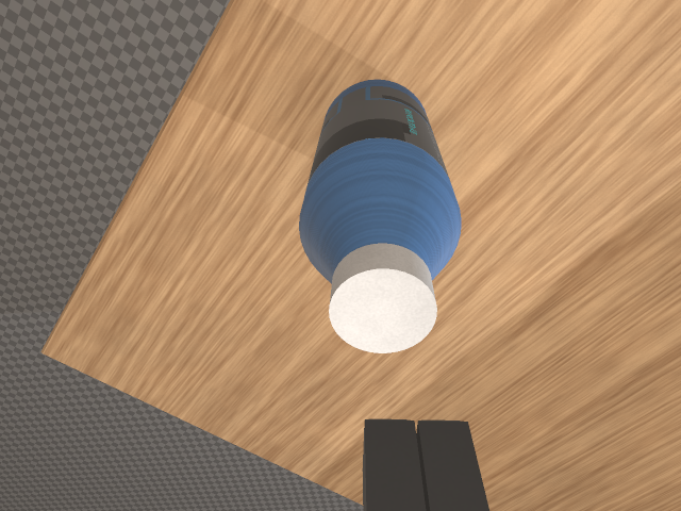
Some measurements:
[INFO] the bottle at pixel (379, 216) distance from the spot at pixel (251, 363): 24.8 cm
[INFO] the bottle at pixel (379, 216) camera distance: 14.6 cm
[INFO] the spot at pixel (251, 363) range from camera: 36.2 cm
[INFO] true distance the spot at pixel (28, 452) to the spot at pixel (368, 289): 243.0 cm
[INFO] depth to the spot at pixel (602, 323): 32.6 cm
